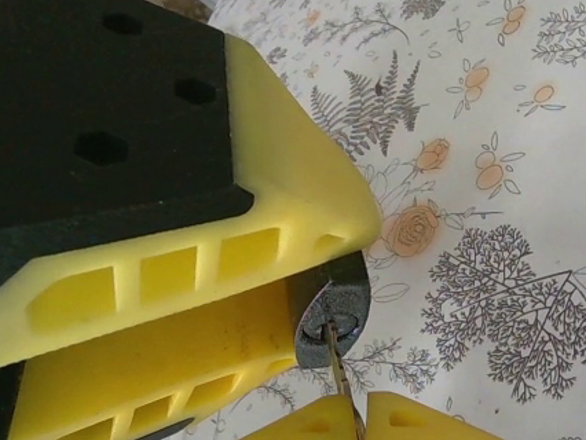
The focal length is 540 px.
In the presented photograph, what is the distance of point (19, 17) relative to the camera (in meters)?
0.07

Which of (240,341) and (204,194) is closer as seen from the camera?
(204,194)

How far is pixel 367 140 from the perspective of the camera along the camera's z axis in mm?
301

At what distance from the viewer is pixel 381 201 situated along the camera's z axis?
26.9 cm

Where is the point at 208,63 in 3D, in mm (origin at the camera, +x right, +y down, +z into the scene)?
(-12, -23, 81)

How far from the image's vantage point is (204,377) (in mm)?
102

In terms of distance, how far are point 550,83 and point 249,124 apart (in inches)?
7.50

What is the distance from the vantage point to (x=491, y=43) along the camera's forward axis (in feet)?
0.84

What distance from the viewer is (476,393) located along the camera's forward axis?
0.18m

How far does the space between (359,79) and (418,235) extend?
0.14 meters

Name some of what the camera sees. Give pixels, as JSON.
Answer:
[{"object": "key", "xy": [344, 377]}]

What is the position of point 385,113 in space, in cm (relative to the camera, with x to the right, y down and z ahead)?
(5.3, -6.0, 29.9)

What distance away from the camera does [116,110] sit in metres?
0.07

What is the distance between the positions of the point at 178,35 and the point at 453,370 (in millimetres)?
161

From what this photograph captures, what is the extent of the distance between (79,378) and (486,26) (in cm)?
25.2

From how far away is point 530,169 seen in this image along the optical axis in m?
0.21

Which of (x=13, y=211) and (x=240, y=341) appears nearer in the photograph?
(x=13, y=211)
